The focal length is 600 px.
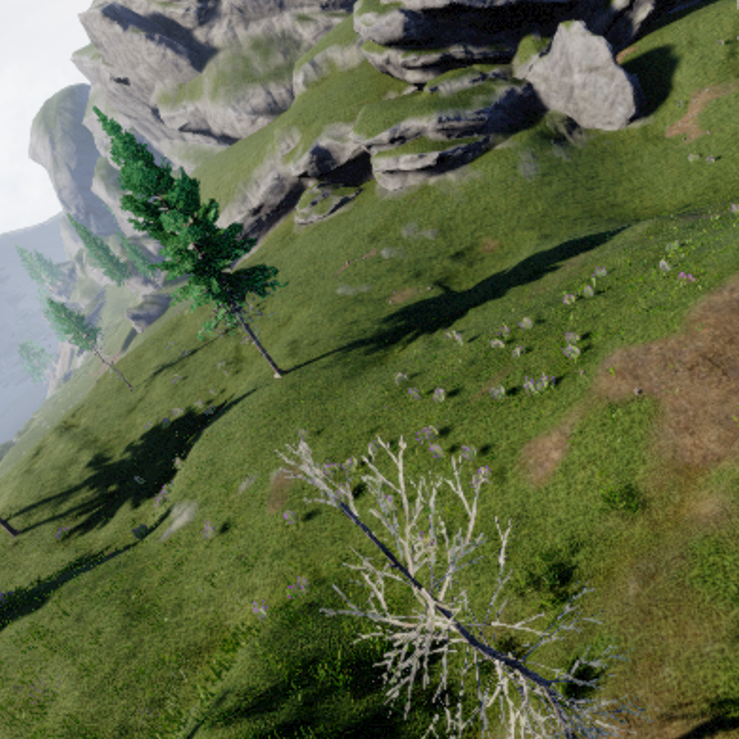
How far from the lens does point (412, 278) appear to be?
39.0m

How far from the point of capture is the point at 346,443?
25.1 m

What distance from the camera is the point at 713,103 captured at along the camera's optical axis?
39849 mm

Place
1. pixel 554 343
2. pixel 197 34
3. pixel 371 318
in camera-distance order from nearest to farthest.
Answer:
pixel 554 343
pixel 371 318
pixel 197 34

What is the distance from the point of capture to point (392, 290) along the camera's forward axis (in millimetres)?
38771

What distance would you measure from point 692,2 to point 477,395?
53.1 m

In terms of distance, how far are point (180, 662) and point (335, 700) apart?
300 inches

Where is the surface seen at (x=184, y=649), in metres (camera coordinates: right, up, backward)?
(-5.84, -8.88, -21.26)

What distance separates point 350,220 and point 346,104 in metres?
13.4

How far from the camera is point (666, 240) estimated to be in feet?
90.2

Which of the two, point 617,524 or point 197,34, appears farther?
point 197,34

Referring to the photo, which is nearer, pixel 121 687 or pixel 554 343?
pixel 121 687

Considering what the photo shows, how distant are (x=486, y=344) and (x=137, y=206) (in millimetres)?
17496

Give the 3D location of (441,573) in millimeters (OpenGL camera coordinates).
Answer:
(2061, -5557, -17252)

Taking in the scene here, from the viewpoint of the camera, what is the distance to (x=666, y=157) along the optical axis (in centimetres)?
3956

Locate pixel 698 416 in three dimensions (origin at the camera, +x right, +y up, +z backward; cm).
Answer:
(883, -124, -1560)

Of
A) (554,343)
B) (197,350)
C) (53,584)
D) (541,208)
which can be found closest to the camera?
(554,343)

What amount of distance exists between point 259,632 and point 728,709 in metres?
12.4

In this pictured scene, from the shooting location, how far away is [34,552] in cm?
3508

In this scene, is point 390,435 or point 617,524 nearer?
point 617,524

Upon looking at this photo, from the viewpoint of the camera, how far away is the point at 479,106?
155 feet

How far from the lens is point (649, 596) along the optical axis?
12685 mm

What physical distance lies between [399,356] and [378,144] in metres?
25.4
